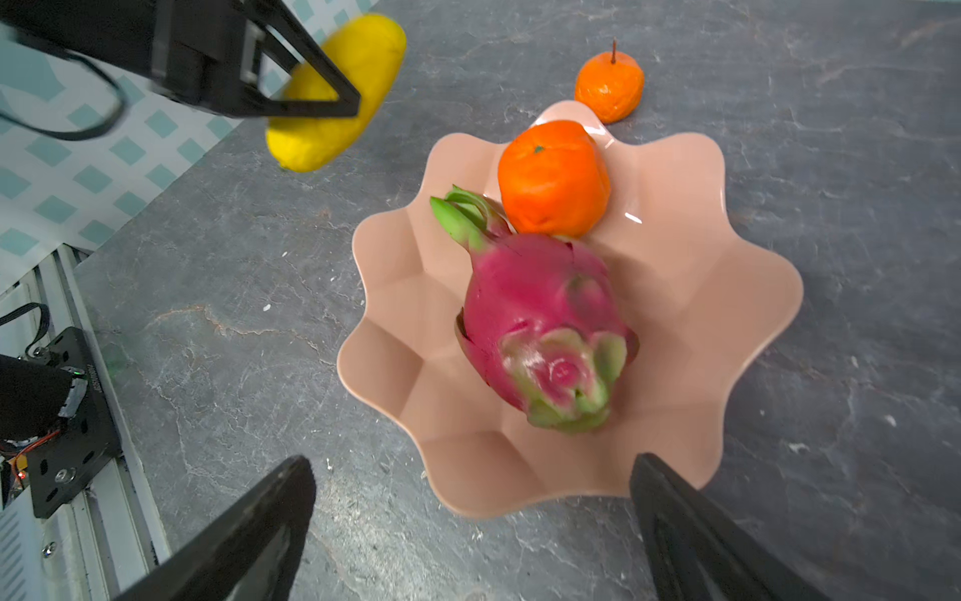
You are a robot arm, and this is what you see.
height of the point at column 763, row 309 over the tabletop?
About 2.4 inches
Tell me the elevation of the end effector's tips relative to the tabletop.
About 5.2 inches
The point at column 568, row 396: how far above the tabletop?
About 3.2 inches
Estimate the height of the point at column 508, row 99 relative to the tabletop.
About 0.0 inches
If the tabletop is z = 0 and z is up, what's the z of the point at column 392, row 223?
About 2.2 inches
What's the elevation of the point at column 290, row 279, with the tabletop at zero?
About 0.0 inches
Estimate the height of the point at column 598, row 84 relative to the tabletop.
About 1.5 inches
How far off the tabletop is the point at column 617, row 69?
About 1.6 inches
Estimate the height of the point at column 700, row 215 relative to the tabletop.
About 1.9 inches
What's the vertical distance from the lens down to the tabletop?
About 9.3 inches
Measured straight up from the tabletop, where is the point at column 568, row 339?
About 3.8 inches
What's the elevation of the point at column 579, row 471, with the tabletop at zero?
About 1.9 inches
